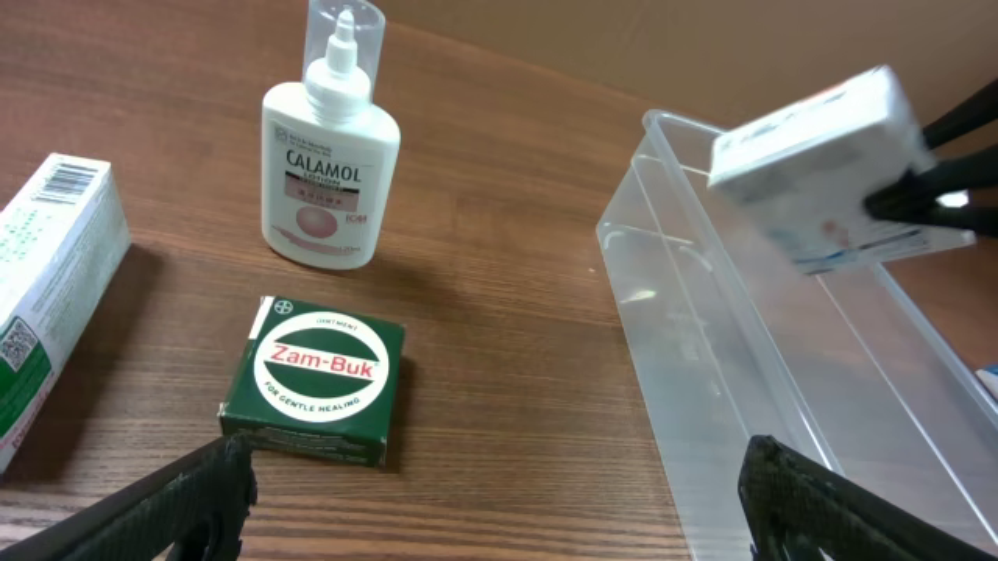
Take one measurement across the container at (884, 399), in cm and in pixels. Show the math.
Real size ≈ 15.9 cm
Edge pixels: (641, 385), (913, 305)
Apparent size = √((913 − 641)² + (385 − 305)²) = 284 px
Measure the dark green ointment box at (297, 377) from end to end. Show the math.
Real size ≈ 6.4 cm
Edge pixels: (240, 364), (393, 400)
Apparent size = √((393 − 240)² + (400 − 364)²) = 157 px
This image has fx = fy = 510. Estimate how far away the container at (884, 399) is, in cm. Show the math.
Distance from the camera = focal length × real size ÷ apparent size = 510 × 15.9 ÷ 284 = 28.6 cm
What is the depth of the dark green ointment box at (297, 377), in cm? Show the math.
Distance from the camera = focal length × real size ÷ apparent size = 510 × 6.4 ÷ 157 = 20.8 cm
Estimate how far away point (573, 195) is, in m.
0.427
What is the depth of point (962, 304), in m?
0.547
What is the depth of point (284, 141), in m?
0.225
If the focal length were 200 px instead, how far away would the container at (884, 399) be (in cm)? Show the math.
Distance from the camera = focal length × real size ÷ apparent size = 200 × 15.9 ÷ 284 = 11.2 cm
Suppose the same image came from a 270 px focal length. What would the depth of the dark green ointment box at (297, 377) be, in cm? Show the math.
Distance from the camera = focal length × real size ÷ apparent size = 270 × 6.4 ÷ 157 = 11.0 cm
